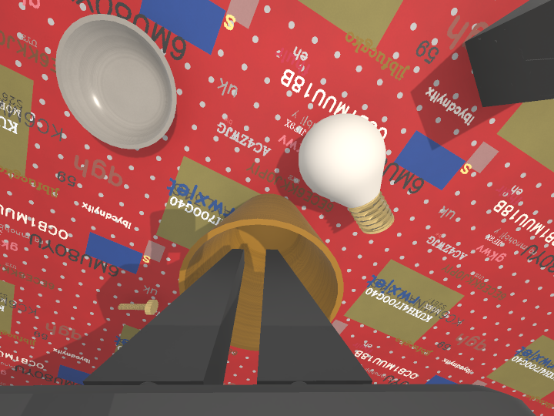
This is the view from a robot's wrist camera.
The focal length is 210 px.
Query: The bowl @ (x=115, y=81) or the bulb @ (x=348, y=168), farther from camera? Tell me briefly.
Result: Of the bowl @ (x=115, y=81) and the bulb @ (x=348, y=168), the one sitting further away is the bowl.
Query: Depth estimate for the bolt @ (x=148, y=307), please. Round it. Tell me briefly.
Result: The bolt @ (x=148, y=307) sits 21 centimetres from the camera.
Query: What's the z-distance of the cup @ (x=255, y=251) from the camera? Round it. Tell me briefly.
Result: The cup @ (x=255, y=251) lies at roughly 20 centimetres from the camera.
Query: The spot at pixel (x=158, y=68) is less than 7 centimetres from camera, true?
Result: no
